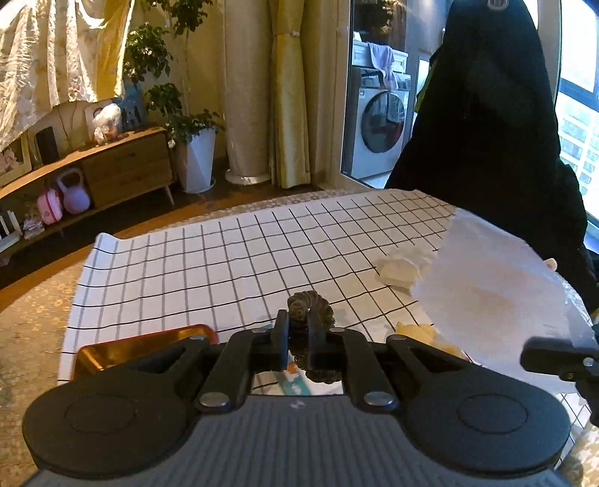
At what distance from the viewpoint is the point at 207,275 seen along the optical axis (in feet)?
1.477

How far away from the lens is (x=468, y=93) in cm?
57.7

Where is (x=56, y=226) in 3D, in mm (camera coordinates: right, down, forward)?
(-1390, -139, 1168)

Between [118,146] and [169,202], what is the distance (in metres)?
0.505

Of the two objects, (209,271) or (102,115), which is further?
(102,115)

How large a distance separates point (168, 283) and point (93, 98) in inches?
59.91

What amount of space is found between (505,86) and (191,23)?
160.8 centimetres

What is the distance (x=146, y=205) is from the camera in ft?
5.180

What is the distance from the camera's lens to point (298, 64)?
1340 mm

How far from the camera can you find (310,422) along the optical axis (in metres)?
0.051

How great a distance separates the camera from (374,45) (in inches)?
57.60

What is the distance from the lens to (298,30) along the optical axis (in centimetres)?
121.5

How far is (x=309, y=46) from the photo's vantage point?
4.254 ft

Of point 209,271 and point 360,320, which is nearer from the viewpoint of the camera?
point 360,320

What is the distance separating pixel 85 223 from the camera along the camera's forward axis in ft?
4.668

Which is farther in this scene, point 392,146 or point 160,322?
point 392,146

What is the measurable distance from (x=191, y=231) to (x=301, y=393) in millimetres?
402

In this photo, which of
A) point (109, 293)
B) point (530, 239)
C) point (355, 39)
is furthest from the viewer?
point (355, 39)

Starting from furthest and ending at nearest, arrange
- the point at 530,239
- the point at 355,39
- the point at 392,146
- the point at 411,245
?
the point at 392,146
the point at 355,39
the point at 530,239
the point at 411,245

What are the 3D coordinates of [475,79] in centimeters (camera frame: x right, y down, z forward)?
(48.7, -46.6, 54.7)

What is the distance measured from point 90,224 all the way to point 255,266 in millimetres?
1575

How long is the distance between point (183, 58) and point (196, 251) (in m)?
1.510

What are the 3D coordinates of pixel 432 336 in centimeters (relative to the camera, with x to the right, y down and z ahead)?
(17.4, 11.1, 32.0)
